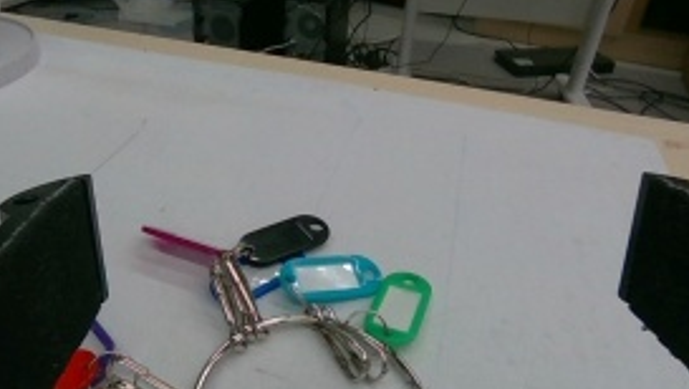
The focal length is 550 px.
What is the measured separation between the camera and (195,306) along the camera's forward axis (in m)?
0.229

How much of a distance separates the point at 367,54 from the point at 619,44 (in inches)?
44.07

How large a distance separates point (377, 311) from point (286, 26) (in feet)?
5.309

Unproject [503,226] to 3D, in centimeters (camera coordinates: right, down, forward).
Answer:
(8.2, 1.6, 29.3)

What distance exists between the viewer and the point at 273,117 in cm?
36.8

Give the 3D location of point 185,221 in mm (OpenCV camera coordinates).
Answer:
(-81, 13, 274)

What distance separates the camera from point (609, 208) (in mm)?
315

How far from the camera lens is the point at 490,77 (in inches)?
83.39

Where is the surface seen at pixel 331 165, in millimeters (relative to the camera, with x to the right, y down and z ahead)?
(-8, -17, 326)

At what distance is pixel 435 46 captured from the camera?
2316 mm

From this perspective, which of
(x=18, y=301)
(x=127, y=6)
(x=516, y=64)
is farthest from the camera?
(x=127, y=6)

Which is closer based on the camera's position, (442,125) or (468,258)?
(468,258)

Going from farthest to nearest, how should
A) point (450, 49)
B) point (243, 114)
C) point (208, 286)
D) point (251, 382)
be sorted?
point (450, 49)
point (243, 114)
point (208, 286)
point (251, 382)

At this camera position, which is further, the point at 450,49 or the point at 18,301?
the point at 450,49

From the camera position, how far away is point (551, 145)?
368mm

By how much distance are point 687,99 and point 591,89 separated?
1.125ft

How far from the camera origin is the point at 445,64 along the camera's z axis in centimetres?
217.6

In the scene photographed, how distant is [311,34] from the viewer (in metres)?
1.717

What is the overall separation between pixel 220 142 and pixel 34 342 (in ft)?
0.900

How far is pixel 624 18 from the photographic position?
2.340 meters

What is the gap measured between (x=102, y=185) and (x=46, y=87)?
14.3 cm

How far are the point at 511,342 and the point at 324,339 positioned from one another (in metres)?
0.076

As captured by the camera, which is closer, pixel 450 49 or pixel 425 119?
pixel 425 119
